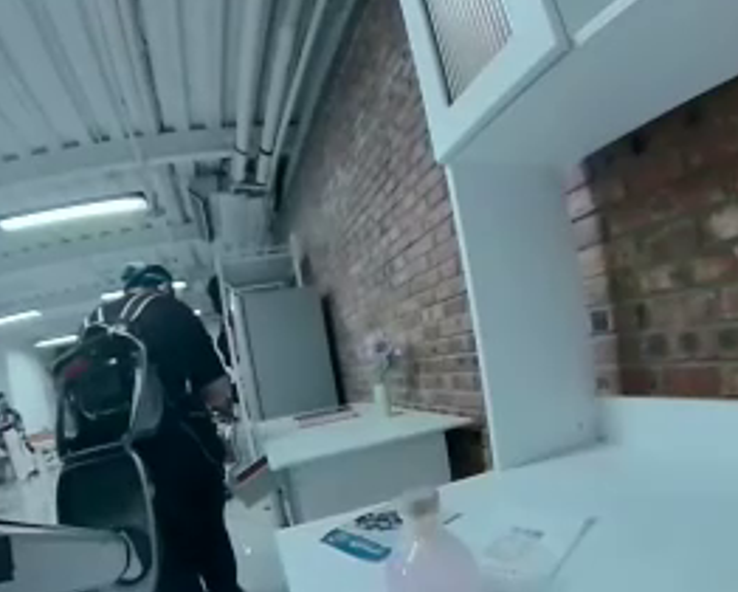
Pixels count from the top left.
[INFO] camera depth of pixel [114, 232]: 407 centimetres.
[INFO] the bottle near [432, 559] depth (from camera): 27 centimetres.
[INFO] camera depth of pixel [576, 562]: 31 centimetres.
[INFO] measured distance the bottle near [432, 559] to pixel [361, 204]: 192 centimetres.
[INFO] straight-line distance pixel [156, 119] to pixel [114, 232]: 160 centimetres.
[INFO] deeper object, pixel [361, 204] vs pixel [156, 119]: Pixel [156, 119].
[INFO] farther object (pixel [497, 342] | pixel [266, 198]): Pixel [266, 198].
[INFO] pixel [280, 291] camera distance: 286 centimetres.
